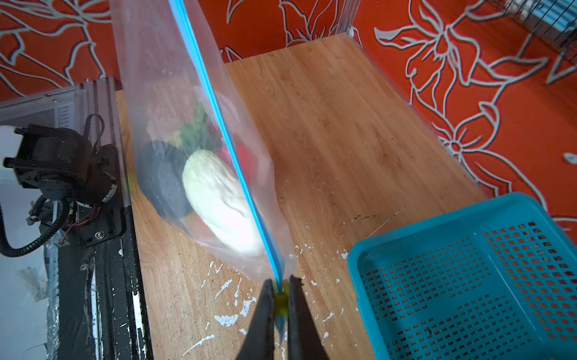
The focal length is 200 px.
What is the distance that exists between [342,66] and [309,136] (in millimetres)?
276

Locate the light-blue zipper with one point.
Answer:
(224, 137)

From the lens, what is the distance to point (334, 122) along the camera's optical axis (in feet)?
1.72

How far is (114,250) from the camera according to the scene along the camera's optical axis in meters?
0.37

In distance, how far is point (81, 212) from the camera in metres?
0.38

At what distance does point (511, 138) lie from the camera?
0.41 metres

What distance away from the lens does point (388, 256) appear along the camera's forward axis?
385 millimetres

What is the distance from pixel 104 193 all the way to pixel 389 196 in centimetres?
57.0

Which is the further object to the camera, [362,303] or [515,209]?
[515,209]

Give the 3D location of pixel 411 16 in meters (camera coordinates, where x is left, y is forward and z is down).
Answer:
(-0.331, 0.515, -0.376)

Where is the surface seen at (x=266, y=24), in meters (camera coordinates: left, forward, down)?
(0.046, 0.606, -0.420)

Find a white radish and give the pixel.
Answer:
(218, 200)

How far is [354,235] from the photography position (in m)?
0.41

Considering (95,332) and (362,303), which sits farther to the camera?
(95,332)

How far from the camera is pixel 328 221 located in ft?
1.36

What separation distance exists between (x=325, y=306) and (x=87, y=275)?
0.41 meters

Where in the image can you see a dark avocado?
(166,180)

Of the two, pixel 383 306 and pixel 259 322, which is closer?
pixel 259 322

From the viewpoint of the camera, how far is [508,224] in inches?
14.45

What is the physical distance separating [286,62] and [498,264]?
0.66 meters

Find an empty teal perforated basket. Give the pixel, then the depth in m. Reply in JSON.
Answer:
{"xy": [468, 264], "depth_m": 0.390}
